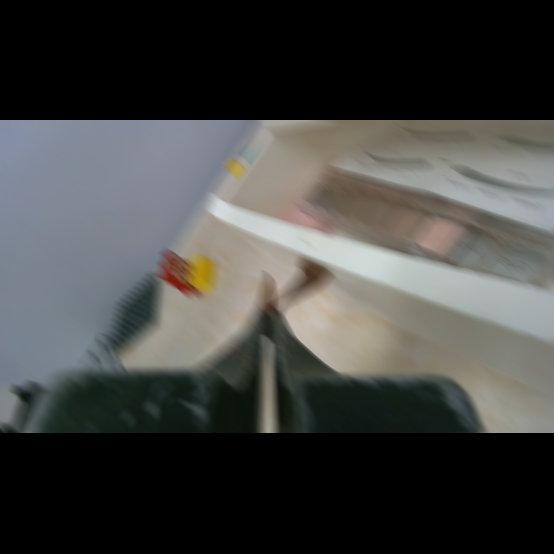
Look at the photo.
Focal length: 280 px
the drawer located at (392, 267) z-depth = 4.2 inches.
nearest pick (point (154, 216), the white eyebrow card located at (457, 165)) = The white eyebrow card located at (457, 165).
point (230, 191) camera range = 9.0 inches.
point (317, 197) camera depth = 9.0 inches.
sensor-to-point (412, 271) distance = 3.9 inches.
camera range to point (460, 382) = 7.9 inches.
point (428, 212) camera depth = 6.2 inches.
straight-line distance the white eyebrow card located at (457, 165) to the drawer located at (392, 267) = 3.7 inches.
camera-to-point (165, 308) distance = 20.7 inches.
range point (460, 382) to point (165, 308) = 18.5 inches.
